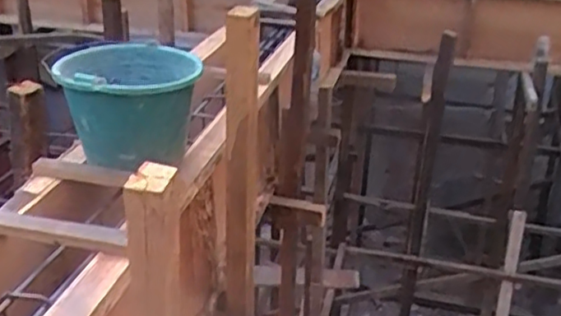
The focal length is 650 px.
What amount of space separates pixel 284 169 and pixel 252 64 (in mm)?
861

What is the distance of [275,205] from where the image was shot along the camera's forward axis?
7.055 ft

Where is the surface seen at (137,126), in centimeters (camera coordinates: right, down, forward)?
(-29.8, -6.6, 136.6)

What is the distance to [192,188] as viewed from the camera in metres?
1.535

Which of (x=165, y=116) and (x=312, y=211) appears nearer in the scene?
(x=165, y=116)

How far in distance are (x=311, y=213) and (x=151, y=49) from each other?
2.656 ft

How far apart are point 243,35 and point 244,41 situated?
12mm

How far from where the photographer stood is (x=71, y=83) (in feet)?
4.490

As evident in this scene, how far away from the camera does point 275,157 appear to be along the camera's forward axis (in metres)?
2.240

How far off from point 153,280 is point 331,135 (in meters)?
1.998

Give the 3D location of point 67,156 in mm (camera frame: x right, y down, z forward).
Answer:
(-477, -3, 1472)

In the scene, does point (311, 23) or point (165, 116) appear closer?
point (165, 116)

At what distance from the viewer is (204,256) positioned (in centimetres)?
165.9

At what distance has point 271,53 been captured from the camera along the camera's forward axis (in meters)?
2.562

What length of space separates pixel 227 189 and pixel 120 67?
0.388 metres

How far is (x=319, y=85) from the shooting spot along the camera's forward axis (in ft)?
9.216

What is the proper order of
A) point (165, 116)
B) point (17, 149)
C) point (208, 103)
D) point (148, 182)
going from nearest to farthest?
1. point (148, 182)
2. point (165, 116)
3. point (17, 149)
4. point (208, 103)

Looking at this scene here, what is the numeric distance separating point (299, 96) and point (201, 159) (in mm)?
675

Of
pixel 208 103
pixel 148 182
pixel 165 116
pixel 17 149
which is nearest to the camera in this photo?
pixel 148 182

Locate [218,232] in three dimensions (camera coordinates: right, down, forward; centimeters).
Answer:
(-15.4, 18.5, 162.2)

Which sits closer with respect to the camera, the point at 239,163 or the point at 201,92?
the point at 239,163

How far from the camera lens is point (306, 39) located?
2.049 m

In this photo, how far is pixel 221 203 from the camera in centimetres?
157.9
